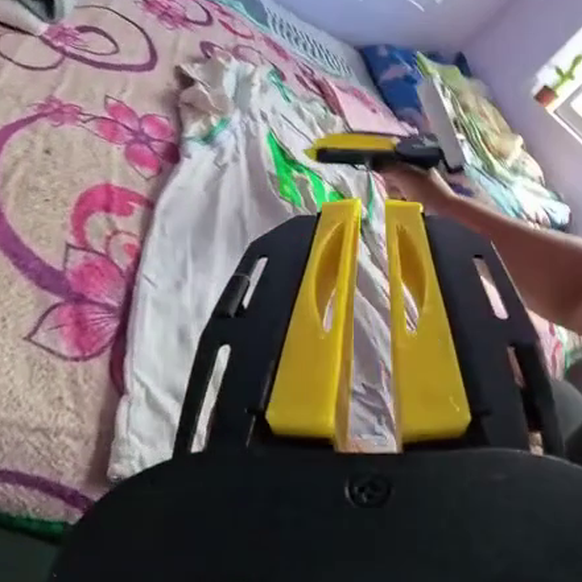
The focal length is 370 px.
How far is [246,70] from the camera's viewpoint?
0.737 meters

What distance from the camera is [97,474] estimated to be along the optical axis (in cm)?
24.3

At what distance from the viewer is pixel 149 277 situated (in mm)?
347

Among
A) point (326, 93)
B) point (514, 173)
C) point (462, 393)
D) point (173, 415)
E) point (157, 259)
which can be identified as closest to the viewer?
point (462, 393)

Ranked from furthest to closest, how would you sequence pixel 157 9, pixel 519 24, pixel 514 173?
1. pixel 519 24
2. pixel 514 173
3. pixel 157 9

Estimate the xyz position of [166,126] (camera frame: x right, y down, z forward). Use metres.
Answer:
(-0.194, -0.232, 0.508)

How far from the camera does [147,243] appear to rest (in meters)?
0.370

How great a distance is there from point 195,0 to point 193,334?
1021mm

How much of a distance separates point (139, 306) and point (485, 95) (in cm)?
210.5

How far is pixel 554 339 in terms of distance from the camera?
3.047 feet

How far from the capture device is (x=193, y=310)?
356 mm

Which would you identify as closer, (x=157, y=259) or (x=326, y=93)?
(x=157, y=259)

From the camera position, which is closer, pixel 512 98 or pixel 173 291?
pixel 173 291

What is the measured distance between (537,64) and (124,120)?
222.6 centimetres

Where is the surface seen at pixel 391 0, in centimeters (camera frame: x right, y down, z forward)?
(49.5, -160.6, 158.7)

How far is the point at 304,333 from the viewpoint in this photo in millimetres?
83

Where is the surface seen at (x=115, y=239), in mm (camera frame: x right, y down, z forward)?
(-172, -42, 345)

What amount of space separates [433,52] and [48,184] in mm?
2401

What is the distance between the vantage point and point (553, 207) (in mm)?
1303

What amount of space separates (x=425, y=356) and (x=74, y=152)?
425 mm

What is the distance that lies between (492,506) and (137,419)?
0.282m

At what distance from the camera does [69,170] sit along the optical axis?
1.138 feet

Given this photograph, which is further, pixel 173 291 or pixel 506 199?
pixel 506 199
